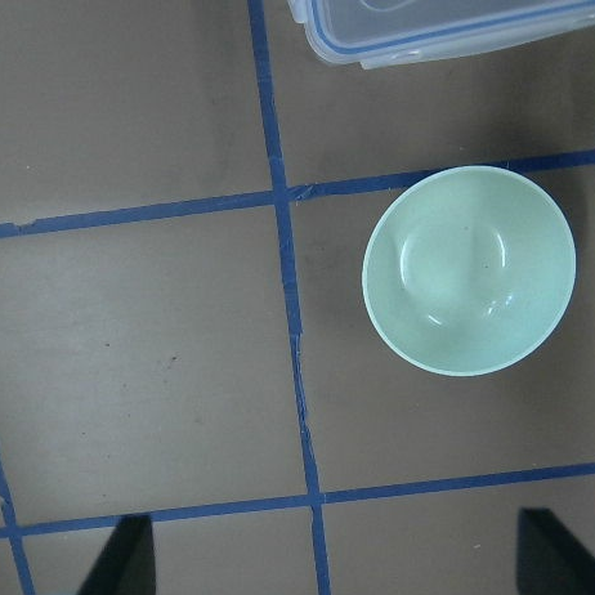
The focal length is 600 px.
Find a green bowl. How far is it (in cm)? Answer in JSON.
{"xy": [468, 269], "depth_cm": 43.3}
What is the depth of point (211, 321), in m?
0.446
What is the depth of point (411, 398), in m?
0.462
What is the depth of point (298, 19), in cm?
33.3
